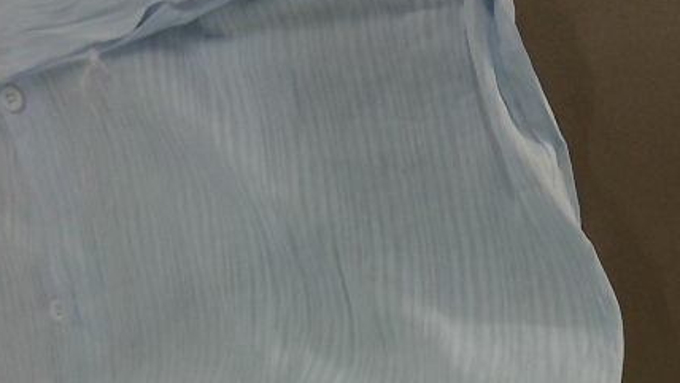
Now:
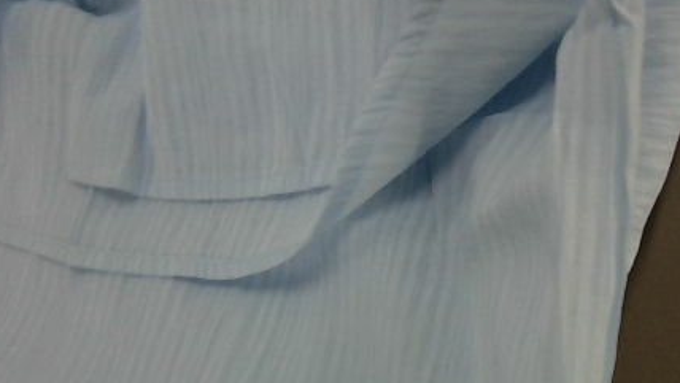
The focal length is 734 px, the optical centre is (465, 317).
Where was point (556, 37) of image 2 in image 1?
out of view
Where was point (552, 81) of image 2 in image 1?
out of view
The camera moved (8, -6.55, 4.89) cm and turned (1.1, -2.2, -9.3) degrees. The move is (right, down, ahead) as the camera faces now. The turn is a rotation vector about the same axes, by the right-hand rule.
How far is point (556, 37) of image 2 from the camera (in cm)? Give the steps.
Match in image 1: out of view, so can't triangulate
Estimated depth: about 23.1 cm
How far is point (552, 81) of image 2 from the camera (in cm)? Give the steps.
Match in image 1: out of view, so can't triangulate
Estimated depth: about 23.1 cm
